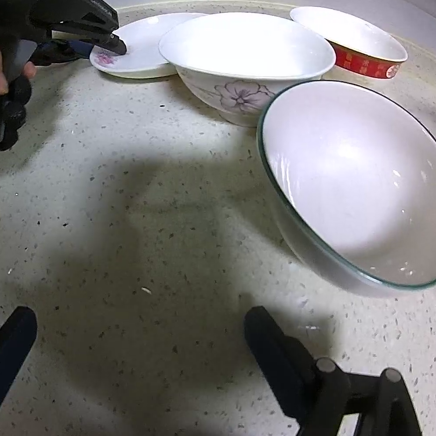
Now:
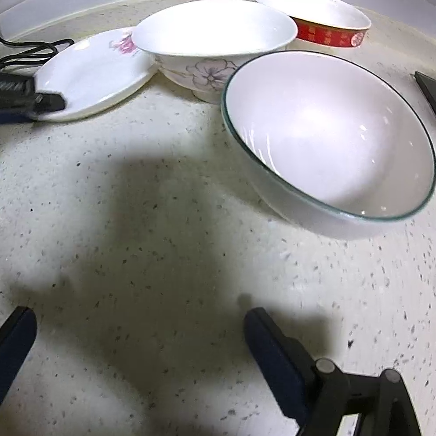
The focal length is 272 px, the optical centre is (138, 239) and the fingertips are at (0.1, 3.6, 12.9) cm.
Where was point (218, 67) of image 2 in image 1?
[250, 90]
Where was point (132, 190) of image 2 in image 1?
[148, 213]
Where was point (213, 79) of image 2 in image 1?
[242, 102]
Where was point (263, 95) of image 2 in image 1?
[300, 128]
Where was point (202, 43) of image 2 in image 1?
[235, 61]
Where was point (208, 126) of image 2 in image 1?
[233, 151]
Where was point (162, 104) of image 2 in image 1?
[186, 121]
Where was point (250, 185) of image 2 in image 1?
[274, 223]
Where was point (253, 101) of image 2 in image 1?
[288, 132]
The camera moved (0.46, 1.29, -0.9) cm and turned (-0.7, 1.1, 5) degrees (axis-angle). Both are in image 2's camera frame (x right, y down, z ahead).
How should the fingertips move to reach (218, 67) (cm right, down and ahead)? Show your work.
Same point in image 1: (250, 90)
Lens distortion: too large to triangulate
Depth ≈ 11.5 cm
Right of the camera ≈ 4.1 cm
Down from the camera ≈ -8.8 cm
From the fingertips = (right, down, depth) - fingertips = (4.1, -8.8, 11.5) - (0.1, 3.6, 12.9) = (4.0, -12.4, -1.4) cm
Between the fingers? no
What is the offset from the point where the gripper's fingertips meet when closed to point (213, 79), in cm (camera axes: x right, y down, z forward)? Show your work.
Same point in image 1: (242, 102)
Lens distortion: too large to triangulate
Depth ≈ 12.6 cm
Right of the camera ≈ 4.1 cm
Down from the camera ≈ -8.7 cm
From the fingertips = (right, down, depth) - fingertips = (4.1, -8.7, 12.6) - (0.1, 3.6, 12.9) = (4.0, -12.3, -0.3) cm
Between the fingers? no
